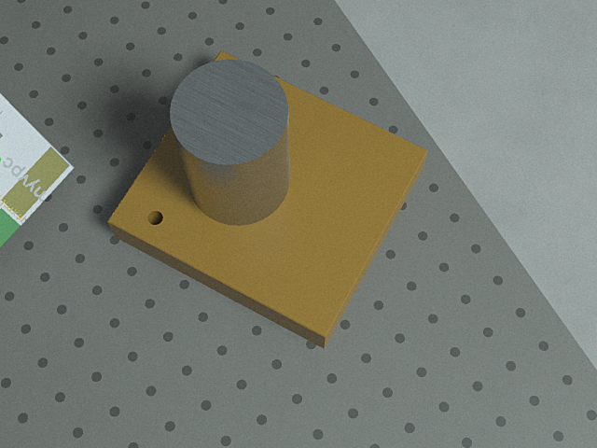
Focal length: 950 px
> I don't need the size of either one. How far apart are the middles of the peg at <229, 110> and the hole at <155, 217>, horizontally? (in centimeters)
4
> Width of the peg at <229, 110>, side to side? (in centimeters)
4
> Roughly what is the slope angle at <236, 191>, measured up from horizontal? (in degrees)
90
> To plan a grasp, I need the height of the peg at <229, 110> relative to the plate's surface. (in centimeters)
6
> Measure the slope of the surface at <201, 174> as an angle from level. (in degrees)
90
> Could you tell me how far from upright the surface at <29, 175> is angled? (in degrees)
44
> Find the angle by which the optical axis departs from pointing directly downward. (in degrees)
21
